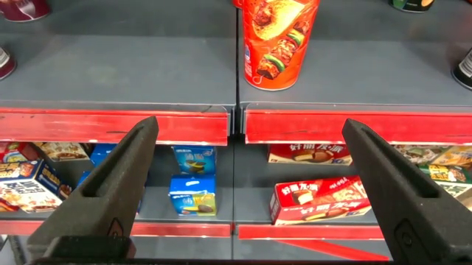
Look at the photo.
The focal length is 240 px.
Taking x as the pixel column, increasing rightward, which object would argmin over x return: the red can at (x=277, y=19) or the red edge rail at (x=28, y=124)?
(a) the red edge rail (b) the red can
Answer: a
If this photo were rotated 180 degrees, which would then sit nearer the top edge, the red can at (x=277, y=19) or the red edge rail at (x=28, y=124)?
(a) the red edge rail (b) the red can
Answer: a
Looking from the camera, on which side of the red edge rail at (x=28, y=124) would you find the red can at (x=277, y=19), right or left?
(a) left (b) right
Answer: b
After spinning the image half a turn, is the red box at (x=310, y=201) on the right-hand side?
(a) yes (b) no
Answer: b
